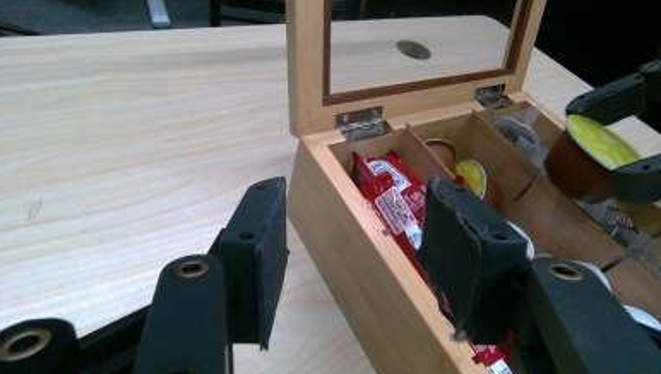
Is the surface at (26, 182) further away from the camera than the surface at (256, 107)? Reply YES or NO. NO
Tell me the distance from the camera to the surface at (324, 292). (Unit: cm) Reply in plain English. The surface at (324, 292) has a depth from the camera of 24.4 centimeters.
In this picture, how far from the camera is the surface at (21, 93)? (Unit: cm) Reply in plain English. The distance between the lens and the surface at (21, 93) is 30.1 centimeters.
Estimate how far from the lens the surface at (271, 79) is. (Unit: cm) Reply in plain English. In camera coordinates, the surface at (271, 79) has a depth of 39.1 centimeters.
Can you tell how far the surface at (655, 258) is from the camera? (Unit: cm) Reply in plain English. The surface at (655, 258) lies at roughly 25.8 centimeters from the camera.
